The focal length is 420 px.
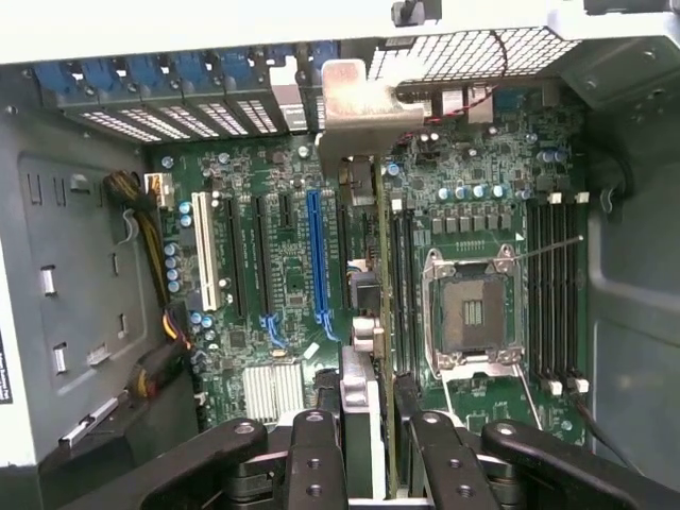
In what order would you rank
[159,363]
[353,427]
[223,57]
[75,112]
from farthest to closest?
[159,363], [75,112], [223,57], [353,427]

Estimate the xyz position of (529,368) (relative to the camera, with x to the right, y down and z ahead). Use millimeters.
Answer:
(149, 84, 324)

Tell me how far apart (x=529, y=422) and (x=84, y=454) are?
306 mm

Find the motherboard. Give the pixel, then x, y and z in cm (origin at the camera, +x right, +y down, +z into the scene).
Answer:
[267, 191], at (-5.3, -5.0, 30.8)

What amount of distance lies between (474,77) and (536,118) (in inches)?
3.04

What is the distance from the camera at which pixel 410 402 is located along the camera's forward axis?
12.4 centimetres

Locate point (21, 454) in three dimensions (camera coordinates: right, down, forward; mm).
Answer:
(-135, 83, 177)

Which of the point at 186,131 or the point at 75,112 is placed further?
the point at 186,131

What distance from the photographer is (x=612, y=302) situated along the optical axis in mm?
298

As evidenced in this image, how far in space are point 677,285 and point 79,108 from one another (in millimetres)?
338

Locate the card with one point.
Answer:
[361, 320]

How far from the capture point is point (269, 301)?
1.027ft

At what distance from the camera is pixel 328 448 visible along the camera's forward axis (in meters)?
0.09

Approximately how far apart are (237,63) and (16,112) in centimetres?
9.9

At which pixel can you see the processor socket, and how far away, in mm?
[473, 308], 321 mm

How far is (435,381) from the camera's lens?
32.5cm

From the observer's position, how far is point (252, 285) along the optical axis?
1.033 feet

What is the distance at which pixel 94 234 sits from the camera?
0.23 metres

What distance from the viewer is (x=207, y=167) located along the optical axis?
0.30 m

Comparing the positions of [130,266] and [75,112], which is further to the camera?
[130,266]
